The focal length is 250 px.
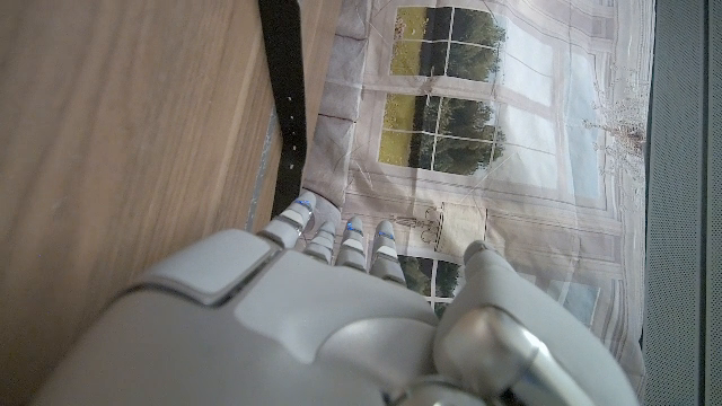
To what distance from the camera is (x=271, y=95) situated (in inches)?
10.75

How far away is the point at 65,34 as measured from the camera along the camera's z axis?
0.279 feet

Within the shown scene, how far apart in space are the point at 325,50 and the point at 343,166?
221 millimetres

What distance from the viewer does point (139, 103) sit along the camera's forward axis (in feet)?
0.384

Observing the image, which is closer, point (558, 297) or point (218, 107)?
point (218, 107)

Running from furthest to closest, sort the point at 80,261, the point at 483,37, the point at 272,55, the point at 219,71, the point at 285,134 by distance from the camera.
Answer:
the point at 483,37, the point at 285,134, the point at 272,55, the point at 219,71, the point at 80,261

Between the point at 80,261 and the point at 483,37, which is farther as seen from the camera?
the point at 483,37

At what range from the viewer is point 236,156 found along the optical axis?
0.222 m

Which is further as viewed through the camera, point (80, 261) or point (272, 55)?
point (272, 55)

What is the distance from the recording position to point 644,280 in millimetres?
605

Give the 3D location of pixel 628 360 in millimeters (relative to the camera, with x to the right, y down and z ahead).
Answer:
(614, 320, 586)

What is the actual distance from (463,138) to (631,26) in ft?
1.996

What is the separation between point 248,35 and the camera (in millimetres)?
203

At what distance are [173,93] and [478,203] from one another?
1.902 ft

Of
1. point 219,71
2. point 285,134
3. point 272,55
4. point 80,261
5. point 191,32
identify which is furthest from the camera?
point 285,134

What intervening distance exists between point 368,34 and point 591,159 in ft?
1.995

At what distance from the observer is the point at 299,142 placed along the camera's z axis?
339 millimetres

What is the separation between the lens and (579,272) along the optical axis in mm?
578

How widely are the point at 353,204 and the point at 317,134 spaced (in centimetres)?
17.1

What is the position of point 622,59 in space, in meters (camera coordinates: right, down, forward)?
(0.693, -0.381, 0.678)

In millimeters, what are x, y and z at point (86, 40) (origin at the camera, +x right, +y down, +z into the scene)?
(-101, -58, 91)

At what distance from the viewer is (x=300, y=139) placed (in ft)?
1.098

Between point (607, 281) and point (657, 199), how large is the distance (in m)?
0.304
